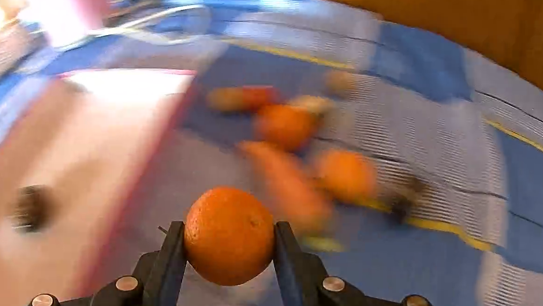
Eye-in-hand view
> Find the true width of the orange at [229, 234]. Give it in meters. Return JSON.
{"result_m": 0.034}
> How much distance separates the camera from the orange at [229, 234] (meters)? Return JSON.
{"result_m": 0.099}
